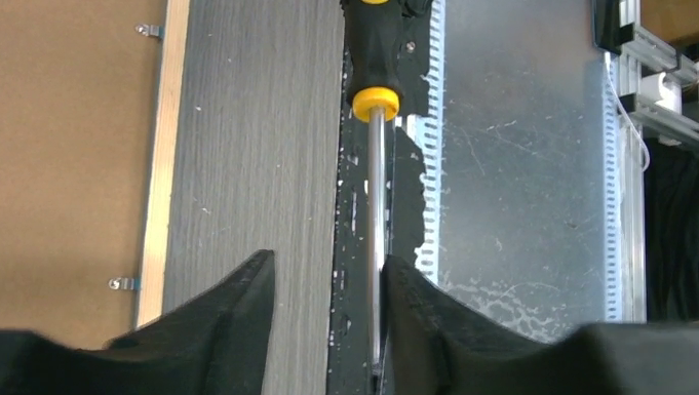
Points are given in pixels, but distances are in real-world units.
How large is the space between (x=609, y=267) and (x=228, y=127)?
23.15 inches

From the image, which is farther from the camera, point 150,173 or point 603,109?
point 603,109

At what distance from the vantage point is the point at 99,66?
0.958ft

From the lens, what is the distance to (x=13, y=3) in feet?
0.88

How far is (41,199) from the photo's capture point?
26.7cm

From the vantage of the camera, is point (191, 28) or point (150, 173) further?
point (191, 28)

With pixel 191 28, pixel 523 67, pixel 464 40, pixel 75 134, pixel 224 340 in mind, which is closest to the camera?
pixel 224 340

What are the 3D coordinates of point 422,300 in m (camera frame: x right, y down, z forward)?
(0.016, 0.023, 0.099)

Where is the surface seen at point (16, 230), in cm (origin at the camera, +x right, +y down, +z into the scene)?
(-20.1, 2.0, 25.9)

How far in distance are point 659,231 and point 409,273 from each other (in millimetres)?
934

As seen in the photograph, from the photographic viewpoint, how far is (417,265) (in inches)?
17.64

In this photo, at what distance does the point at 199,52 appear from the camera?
342 millimetres

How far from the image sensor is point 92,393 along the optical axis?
0.04 m

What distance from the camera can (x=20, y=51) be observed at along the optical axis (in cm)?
26.7

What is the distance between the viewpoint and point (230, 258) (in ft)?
1.12

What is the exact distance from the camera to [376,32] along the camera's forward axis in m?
0.17

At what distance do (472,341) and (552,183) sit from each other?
574 mm

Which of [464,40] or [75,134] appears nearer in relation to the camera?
[75,134]

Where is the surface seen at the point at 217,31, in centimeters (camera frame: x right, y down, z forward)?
(-10.5, -13.2, 35.1)

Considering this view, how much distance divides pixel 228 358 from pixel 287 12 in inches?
14.44

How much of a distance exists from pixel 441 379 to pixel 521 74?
0.58 meters

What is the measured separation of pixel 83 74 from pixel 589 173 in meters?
0.63

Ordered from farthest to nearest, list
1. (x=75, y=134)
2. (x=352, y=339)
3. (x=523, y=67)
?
(x=523, y=67) → (x=352, y=339) → (x=75, y=134)
